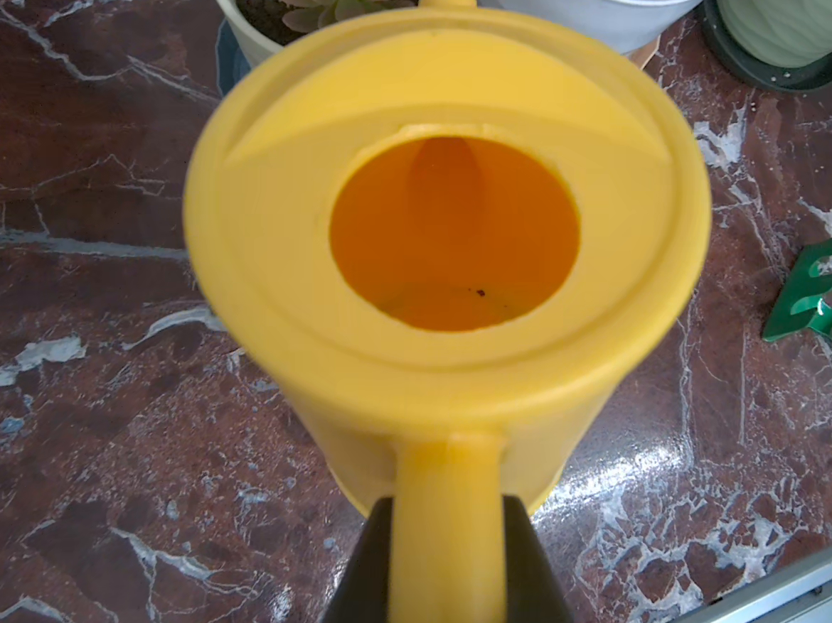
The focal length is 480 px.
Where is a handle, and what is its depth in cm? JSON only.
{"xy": [446, 568], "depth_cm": 5.9}
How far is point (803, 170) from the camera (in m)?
0.343
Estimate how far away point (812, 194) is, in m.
0.341
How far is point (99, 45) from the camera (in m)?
0.276
